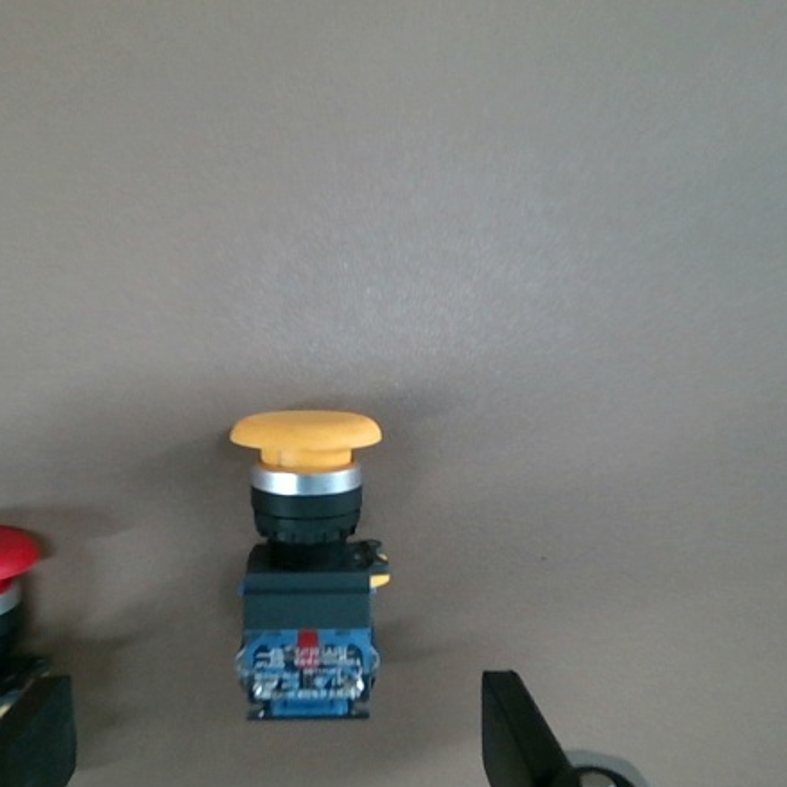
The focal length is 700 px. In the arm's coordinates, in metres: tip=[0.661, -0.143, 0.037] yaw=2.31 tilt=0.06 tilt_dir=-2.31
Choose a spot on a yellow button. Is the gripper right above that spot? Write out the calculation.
Yellow button: pixel (296, 440)
Spot straight below the gripper: (282, 653)
Gap right in the image: about 0.004 m
Gap up in the image: about 0.057 m
Image right, in the arm's axes = (cos(yaw), sin(yaw)) = (cos(2.31), sin(2.31)) = (-0.674, 0.739)
Image up, in the arm's axes = (-sin(yaw), cos(yaw)) = (-0.739, -0.674)
Move = gap right * image right + gap up * image up = 0.004 * (-0.674, 0.739) + 0.057 * (-0.739, -0.674) = (-0.045, -0.035) m
Target = tip + move = (0.661, -0.143) + (-0.045, -0.035) = (0.616, -0.178) m
Distance to move = sqrt((-0.045)^2 + (-0.035)^2) = 0.057 m
Lined up (within 0.02 m)? 0.057 >= 0.02, so no
